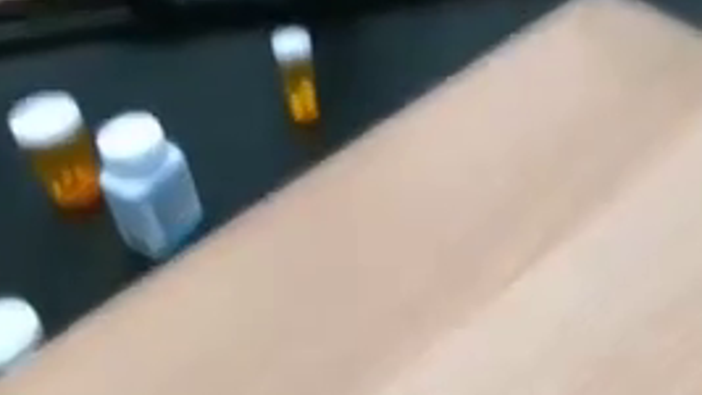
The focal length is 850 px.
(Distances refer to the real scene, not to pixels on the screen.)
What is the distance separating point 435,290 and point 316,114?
33.2cm

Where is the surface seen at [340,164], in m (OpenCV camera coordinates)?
(-0.005, -0.014, 0.391)

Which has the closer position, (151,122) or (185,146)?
(151,122)

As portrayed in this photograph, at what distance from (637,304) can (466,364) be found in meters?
0.070

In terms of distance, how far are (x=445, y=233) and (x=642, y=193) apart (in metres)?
0.085

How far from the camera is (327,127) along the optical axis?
2.082 feet

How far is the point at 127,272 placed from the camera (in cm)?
55.6

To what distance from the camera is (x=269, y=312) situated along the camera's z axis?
0.337 meters

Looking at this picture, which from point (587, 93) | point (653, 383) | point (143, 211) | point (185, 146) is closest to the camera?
point (653, 383)

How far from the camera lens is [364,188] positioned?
380mm

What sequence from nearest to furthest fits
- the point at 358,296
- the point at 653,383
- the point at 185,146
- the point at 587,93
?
1. the point at 653,383
2. the point at 358,296
3. the point at 587,93
4. the point at 185,146

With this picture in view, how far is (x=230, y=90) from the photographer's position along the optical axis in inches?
26.75

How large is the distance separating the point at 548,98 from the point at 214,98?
13.11 inches

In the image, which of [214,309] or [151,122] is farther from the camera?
[151,122]

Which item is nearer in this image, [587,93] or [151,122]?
[587,93]

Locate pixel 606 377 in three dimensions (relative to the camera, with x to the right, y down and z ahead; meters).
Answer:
(0.092, 0.065, 0.299)

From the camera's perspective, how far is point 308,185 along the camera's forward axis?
1.258ft

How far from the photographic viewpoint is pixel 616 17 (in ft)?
1.449

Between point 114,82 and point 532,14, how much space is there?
0.340 m

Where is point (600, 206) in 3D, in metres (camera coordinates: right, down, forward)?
(0.105, 0.004, 0.358)

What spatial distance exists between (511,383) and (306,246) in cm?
10.6

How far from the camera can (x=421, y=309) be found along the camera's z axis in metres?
0.330

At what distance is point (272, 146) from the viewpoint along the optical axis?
0.627 m
